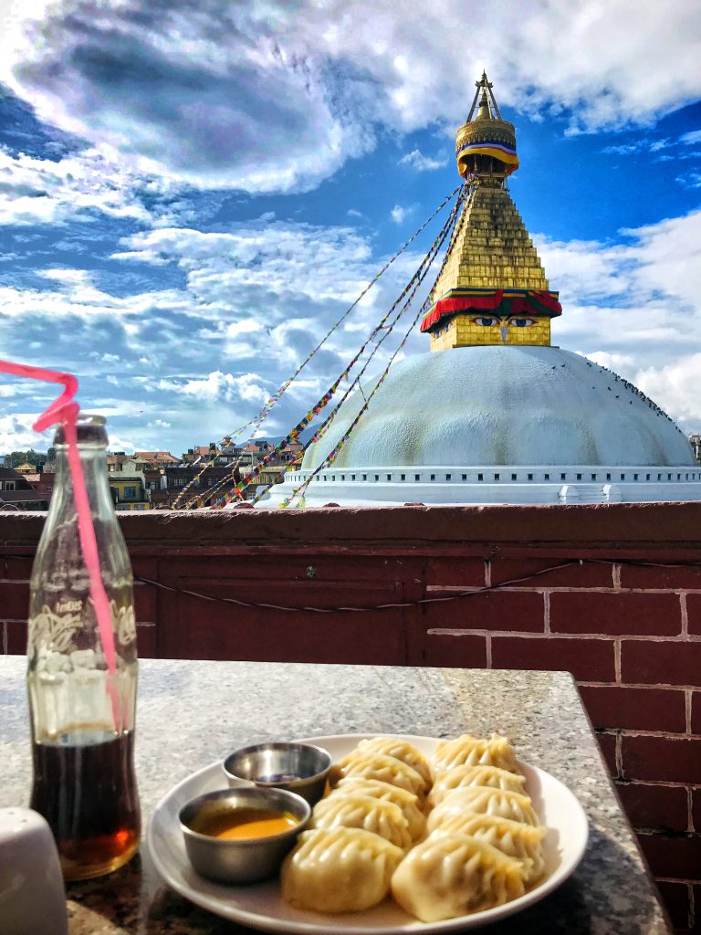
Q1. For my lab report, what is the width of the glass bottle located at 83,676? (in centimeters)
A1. Approximately 5.0 centimeters.

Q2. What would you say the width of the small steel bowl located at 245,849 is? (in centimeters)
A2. Approximately 5.5 centimeters.

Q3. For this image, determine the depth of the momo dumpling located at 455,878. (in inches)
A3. Approximately 17.5 inches.

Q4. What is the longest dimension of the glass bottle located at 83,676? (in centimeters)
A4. Approximately 21.1 centimeters.

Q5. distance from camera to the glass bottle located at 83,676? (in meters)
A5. Approximately 0.503 meters.

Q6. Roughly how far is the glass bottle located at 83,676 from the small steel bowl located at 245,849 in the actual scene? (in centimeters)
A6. Approximately 11.2 centimeters.

